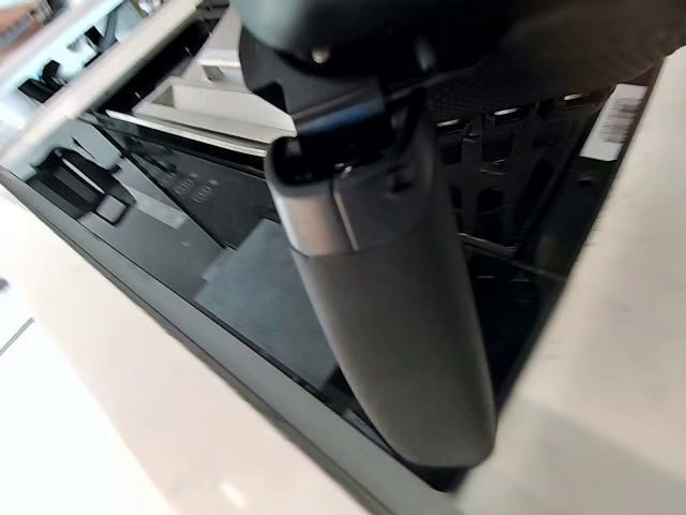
depth at the spot at 240,380 (inches) ... 4.3
the spot at 15,368 vs the spot at 623,306 closest ... spot at 623,306
the spot at 623,306 to the spot at 303,319 straight line (inches) ... 4.1
estimated 3D distance, the spot at 263,315 to the spot at 15,368 (inches) ... 5.9
the spot at 303,319 z-depth (inches) ... 4.5
the spot at 635,385 z distance from camera (inches) ... 3.5
